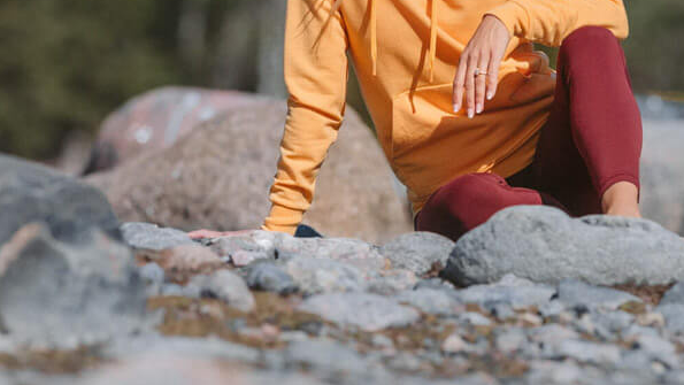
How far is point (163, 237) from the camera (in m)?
4.590
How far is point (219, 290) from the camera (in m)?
3.680
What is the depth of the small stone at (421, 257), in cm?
435.2
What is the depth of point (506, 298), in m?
3.814
